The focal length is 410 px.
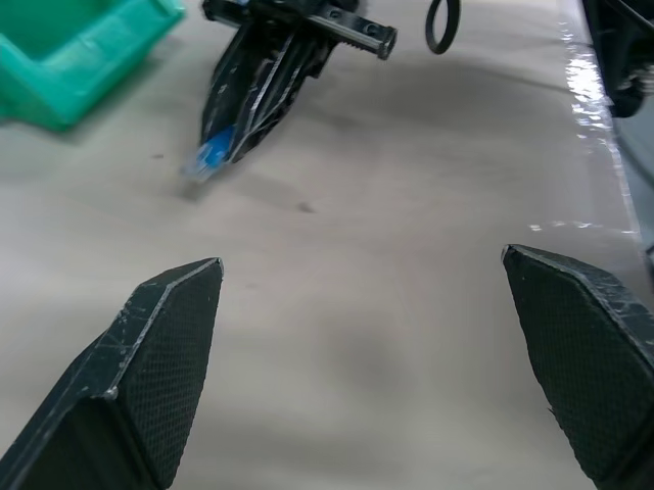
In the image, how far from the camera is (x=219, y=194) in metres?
0.192

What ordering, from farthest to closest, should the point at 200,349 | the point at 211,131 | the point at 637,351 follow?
the point at 211,131
the point at 200,349
the point at 637,351

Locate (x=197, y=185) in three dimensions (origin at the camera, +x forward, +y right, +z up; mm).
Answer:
(194, -62, 30)

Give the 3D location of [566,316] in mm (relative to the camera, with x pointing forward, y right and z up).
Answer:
(74, 44, -13)

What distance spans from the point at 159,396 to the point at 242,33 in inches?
7.71

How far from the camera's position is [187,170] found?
19.7 cm

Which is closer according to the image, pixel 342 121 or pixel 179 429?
pixel 179 429

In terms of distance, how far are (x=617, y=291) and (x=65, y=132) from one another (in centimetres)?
25.3

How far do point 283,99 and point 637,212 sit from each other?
201 mm

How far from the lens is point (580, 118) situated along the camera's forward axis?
0.265m

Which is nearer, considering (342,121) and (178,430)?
(178,430)

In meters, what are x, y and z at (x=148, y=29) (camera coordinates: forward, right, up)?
(0.249, -0.111, 0.137)

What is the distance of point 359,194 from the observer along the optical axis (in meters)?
0.201

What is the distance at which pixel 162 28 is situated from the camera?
256 millimetres

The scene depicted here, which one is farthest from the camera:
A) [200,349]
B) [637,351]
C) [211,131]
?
[211,131]

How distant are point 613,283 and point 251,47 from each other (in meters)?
0.198

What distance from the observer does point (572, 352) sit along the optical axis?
7.2cm

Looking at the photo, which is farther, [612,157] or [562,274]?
[612,157]

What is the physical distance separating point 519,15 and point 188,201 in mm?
325

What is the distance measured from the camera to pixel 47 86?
0.203 metres

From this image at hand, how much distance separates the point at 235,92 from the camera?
20.1 cm

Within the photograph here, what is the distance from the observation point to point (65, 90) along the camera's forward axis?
210mm

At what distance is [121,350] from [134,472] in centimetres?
1.9
